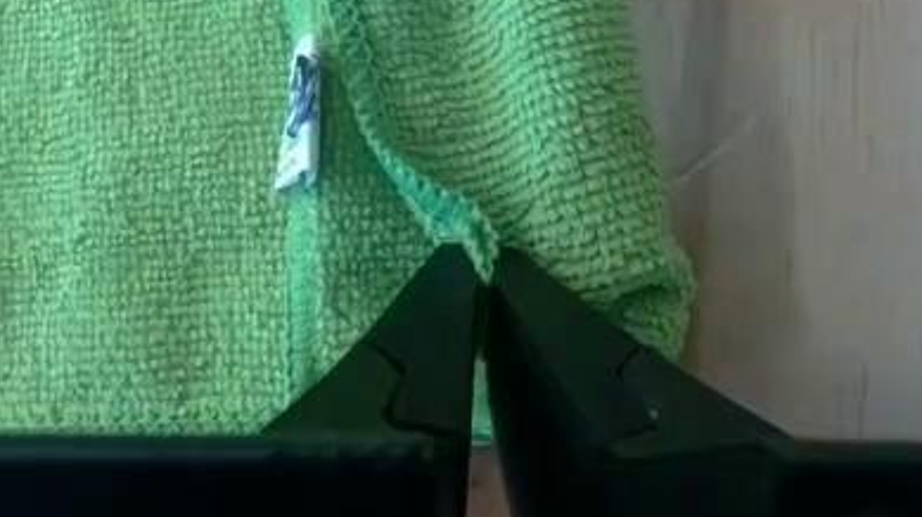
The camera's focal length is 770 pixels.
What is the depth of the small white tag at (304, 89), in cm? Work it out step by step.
Physical size ≈ 2.3 cm
Edges: (295, 185), (310, 36)
Size in the image = √((310 − 295)² + (185 − 36)²) = 150 px
Distance from the camera = focal length × physical size / size in the image = 770 × 2.3 / 150 = 11.8 cm
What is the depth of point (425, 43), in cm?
11.3
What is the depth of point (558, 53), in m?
0.104
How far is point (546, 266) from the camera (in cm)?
10.0
